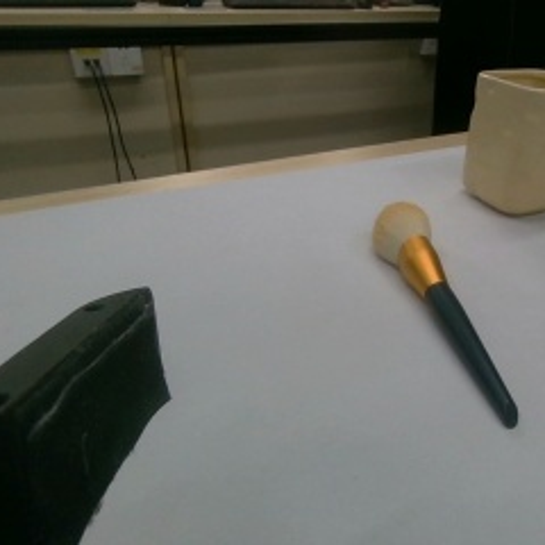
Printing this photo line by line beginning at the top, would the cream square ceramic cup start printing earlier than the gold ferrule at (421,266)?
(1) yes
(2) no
1
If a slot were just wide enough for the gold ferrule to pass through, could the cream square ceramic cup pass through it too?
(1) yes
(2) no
2
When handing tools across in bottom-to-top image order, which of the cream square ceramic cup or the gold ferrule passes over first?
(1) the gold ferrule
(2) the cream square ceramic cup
1
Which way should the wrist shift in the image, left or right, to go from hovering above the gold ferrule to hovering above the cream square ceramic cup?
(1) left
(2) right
2
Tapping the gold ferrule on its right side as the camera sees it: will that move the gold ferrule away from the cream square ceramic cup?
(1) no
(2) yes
2
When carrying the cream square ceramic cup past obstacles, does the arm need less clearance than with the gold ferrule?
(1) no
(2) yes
1
